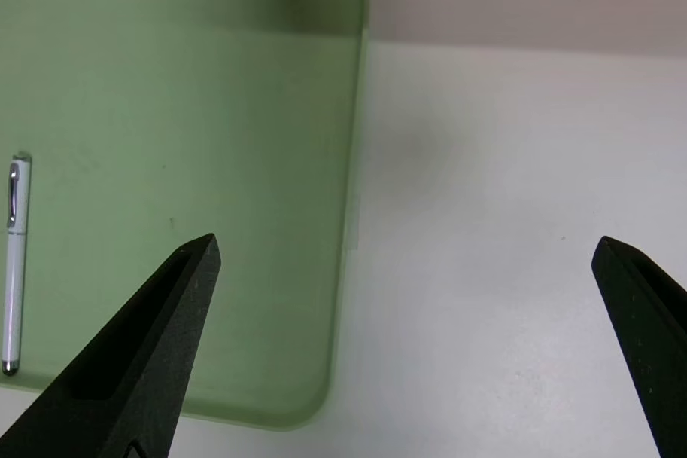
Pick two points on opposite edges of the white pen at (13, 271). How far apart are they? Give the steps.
Physical size ≈ 14.0 cm
Edges: (7, 374), (21, 152)
Size in the image = √((21 − 7)² + (374 − 152)²) = 222 px
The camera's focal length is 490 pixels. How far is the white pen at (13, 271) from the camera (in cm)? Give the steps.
Distance from the camera = focal length × physical size ÷ size in the image = 490 × 14.0 ÷ 222 = 30.9 cm
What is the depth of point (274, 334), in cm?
29.6
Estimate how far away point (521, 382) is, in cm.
28.4
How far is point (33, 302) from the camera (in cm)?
30.8
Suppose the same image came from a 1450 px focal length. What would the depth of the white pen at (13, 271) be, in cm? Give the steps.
Distance from the camera = focal length × physical size ÷ size in the image = 1450 × 14.0 ÷ 222 = 91.4 cm
